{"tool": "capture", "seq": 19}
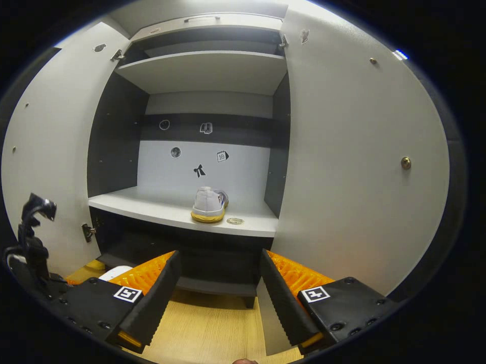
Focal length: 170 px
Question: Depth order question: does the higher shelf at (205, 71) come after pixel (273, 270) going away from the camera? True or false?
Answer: True.

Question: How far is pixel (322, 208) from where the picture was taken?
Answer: 15.9 cm.

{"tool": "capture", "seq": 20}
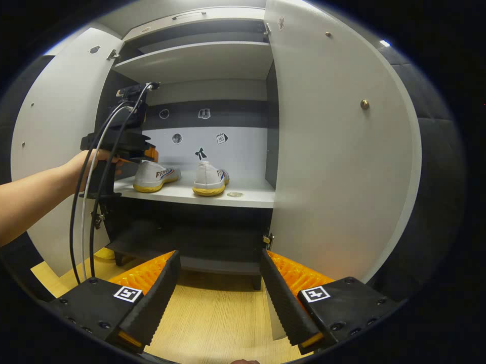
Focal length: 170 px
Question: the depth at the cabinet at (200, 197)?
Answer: 31.6 cm.

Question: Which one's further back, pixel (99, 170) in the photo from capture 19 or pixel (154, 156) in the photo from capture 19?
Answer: Pixel (154, 156) in the photo from capture 19.

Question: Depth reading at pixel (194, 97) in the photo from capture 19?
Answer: 50.3 cm.

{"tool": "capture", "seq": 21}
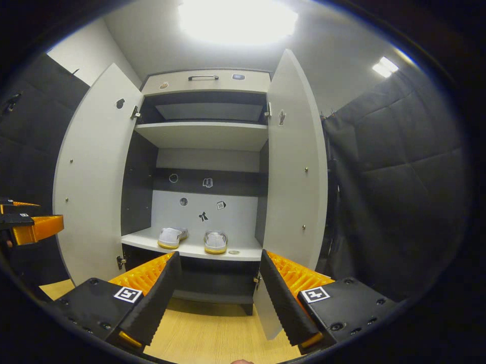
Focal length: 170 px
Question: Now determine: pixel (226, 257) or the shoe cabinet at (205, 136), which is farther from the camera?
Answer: The shoe cabinet at (205, 136).

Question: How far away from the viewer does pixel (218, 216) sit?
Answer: 68.9 cm.

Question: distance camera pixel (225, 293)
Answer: 42.3 cm.

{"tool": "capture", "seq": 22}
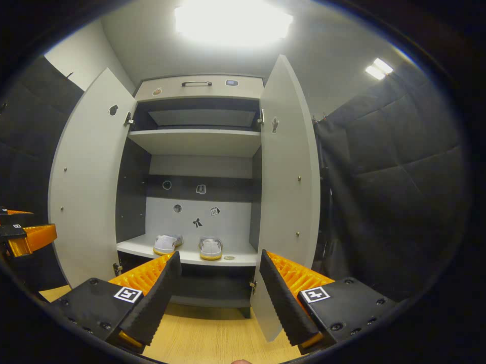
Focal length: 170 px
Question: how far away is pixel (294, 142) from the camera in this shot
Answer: 27.1 cm.

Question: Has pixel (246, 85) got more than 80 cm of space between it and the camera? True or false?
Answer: False.

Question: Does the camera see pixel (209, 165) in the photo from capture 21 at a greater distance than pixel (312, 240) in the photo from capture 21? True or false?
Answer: True.

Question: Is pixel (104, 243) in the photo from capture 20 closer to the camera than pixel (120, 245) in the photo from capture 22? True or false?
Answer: True.

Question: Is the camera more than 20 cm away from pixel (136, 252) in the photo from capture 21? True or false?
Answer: True.

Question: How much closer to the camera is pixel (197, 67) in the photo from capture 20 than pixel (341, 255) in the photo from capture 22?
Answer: 43.8 cm.

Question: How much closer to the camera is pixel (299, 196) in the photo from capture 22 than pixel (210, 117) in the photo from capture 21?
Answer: 47.9 cm.

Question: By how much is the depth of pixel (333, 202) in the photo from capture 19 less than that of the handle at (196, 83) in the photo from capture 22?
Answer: 38.3 cm.

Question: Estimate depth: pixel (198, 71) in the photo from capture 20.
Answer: 42.6 cm.

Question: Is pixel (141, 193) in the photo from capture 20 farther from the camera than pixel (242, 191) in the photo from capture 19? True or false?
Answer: False.

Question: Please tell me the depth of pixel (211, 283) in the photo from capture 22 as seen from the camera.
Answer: 52.1 cm.

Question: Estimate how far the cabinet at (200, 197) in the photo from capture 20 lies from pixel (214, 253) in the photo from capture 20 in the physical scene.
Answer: 18.7 cm.

